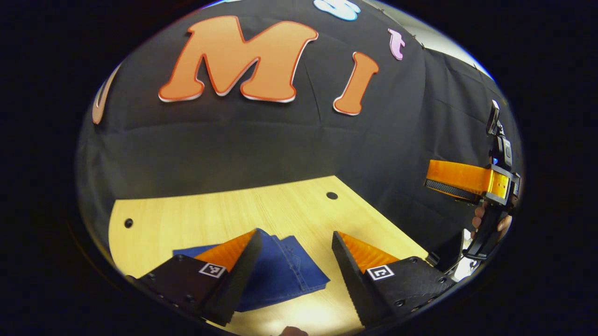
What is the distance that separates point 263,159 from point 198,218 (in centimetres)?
35.0

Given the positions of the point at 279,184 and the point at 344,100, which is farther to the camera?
the point at 279,184

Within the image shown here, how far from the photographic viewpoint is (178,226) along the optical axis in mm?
357

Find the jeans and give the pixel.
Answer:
(280,273)

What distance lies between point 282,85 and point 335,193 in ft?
1.95

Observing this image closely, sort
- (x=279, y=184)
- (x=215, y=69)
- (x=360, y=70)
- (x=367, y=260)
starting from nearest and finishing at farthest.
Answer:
(x=367, y=260)
(x=215, y=69)
(x=360, y=70)
(x=279, y=184)

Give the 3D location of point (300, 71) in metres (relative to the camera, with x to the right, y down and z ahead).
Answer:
(0.003, -0.307, 0.320)

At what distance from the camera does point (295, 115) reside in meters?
0.42

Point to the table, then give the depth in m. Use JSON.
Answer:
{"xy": [224, 210], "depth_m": 0.491}

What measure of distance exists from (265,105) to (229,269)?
16.52 inches

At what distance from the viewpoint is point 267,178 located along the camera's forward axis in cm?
61.6

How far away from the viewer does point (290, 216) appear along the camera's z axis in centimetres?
53.3

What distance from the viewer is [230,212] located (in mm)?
493

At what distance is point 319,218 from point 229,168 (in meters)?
0.40

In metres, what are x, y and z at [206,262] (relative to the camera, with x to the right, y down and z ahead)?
(-0.060, 0.067, 0.065)

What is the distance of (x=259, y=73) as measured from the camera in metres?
0.29

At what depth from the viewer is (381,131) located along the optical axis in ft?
2.17

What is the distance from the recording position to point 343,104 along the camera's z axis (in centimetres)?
45.9

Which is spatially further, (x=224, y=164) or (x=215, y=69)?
(x=224, y=164)
